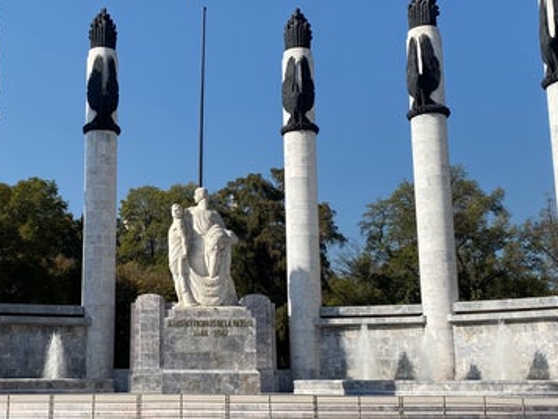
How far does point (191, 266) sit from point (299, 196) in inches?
252

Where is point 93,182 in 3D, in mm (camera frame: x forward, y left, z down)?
(28104, 6321, -933)

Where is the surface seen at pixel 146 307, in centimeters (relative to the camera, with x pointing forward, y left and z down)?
(2356, 376, 277)

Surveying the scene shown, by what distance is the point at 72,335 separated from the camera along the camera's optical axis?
27150 millimetres

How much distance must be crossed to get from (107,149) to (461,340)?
43.0 ft

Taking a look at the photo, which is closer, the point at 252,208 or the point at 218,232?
the point at 218,232

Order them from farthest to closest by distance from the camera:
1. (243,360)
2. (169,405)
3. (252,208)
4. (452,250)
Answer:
(252,208)
(452,250)
(243,360)
(169,405)

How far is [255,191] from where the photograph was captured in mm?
41969

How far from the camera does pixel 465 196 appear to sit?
44.2 m

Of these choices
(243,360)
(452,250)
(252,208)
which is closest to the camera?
(243,360)

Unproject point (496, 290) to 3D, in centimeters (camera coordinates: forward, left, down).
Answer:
(4177, -1032, 386)

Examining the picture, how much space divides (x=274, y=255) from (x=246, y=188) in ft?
12.9

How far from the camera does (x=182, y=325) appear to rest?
75.6ft

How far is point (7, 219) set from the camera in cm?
3550

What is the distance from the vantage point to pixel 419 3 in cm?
2954

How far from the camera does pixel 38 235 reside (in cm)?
3633

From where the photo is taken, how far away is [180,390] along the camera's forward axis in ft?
72.6

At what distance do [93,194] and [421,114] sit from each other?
1124cm

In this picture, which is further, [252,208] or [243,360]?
[252,208]

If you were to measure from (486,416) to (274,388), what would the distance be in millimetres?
8743

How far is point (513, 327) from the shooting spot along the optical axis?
85.8ft

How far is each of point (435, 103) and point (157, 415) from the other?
17398 mm

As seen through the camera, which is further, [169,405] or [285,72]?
[285,72]
